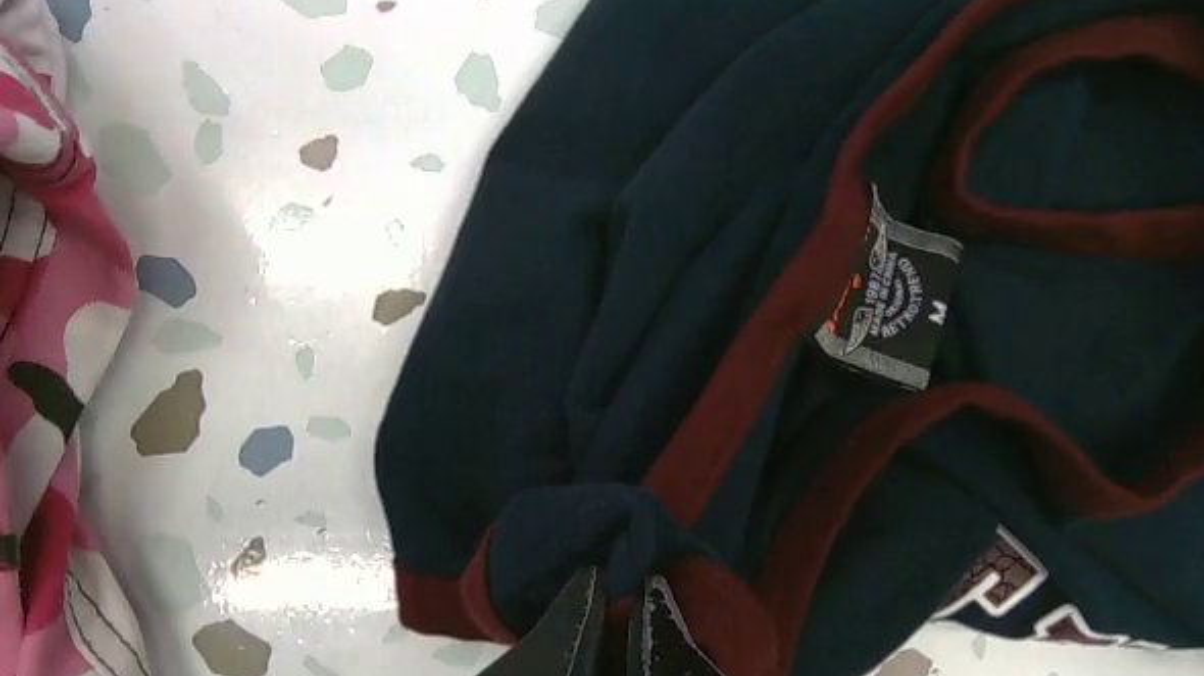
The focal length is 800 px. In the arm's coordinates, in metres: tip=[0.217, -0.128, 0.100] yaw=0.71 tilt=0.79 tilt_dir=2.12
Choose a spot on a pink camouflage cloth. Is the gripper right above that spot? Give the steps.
Pink camouflage cloth: at (74, 672)
Where the gripper would land: (584, 522)
Error right in the picture ≈ -0.127 m
Error up in the picture ≈ -0.032 m
Picture right, in the arm's axes = (cos(yaw), sin(yaw)) = (cos(0.71), sin(0.71)) = (0.758, 0.652)
Picture up, in the arm's axes = (-sin(yaw), cos(yaw)) = (-0.652, 0.758)
Move = error right * picture right + error up * picture up = -0.127 * (0.758, 0.652) + (-0.032) * (-0.652, 0.758) = (-0.075, -0.107) m
New position = tip + move = (0.217, -0.128) + (-0.075, -0.107) = (0.142, -0.235) m
Length of the move = sqrt((-0.075)^2 + (-0.107)^2) = 0.131 m
Lined up (within 0.02 m)? 0.131 >= 0.02, so no
